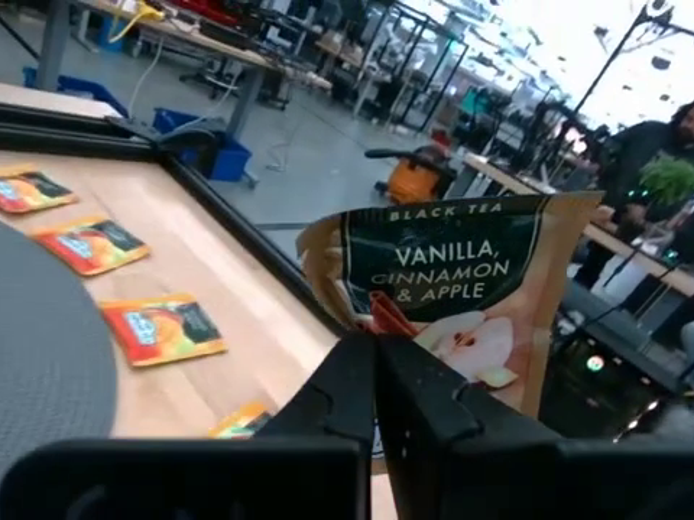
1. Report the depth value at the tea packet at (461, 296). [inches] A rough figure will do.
4 in
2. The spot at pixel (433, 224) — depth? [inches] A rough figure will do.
4 in
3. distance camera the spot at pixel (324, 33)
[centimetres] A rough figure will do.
481 cm
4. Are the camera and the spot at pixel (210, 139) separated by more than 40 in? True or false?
false
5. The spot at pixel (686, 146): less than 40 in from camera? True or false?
false
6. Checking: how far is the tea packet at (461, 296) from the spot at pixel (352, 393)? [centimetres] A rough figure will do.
5 cm
